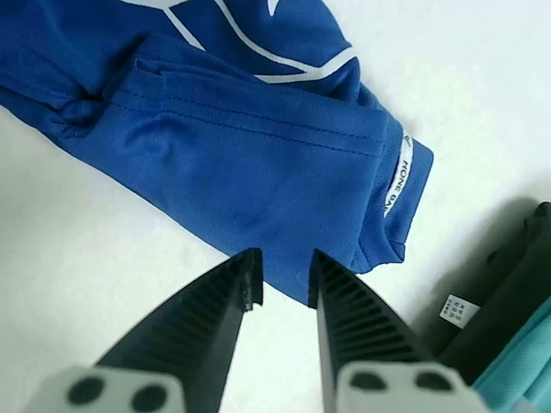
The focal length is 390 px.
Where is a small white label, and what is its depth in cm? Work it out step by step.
Location: (458, 310)
Edge pixels: (453, 324), (465, 300)
Size in pixels = sqrt((465 - 453)^2 + (324 - 300)^2) = 27 px
Real size ≈ 1.4 cm
Distance = focal length * real size / size in pixels = 390 * 1.4 / 27 = 20.2 cm
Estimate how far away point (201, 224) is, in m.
0.169
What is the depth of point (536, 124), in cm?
20.6
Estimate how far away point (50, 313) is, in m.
0.194
